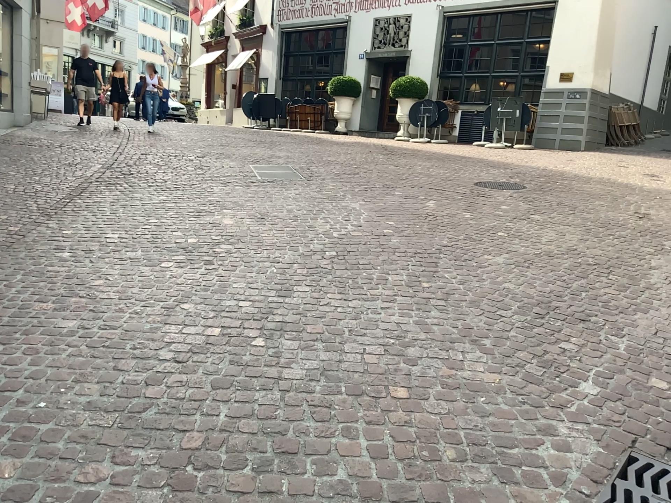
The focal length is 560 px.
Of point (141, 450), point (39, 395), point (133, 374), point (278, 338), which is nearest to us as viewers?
point (141, 450)

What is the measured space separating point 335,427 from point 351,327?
1.02m

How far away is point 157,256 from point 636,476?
341 centimetres

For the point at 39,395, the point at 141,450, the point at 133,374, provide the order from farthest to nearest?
the point at 133,374, the point at 39,395, the point at 141,450

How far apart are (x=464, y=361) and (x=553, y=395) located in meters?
0.46

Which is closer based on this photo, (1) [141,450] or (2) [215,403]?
(1) [141,450]

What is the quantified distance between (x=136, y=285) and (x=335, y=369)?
5.44ft

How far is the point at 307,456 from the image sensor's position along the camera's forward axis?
2080 millimetres

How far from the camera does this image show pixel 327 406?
242 cm

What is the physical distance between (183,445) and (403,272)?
101 inches

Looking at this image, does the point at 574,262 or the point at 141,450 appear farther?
the point at 574,262

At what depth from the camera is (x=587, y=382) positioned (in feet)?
9.04

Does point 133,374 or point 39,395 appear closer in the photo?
point 39,395

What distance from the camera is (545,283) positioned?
4.18 m

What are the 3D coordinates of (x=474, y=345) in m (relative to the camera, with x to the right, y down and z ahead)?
(0.80, 0.52, 3.10)

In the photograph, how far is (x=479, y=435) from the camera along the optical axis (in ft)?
7.48

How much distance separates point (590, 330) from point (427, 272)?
133 cm

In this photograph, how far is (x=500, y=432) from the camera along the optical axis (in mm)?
2309

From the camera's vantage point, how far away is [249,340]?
300 cm

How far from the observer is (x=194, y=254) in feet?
14.5

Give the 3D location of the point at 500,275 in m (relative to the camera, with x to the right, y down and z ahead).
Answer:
(1.32, 0.18, 4.34)

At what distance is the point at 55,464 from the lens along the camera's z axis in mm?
1959

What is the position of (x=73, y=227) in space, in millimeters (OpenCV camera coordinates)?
(-2291, -213, 4992)
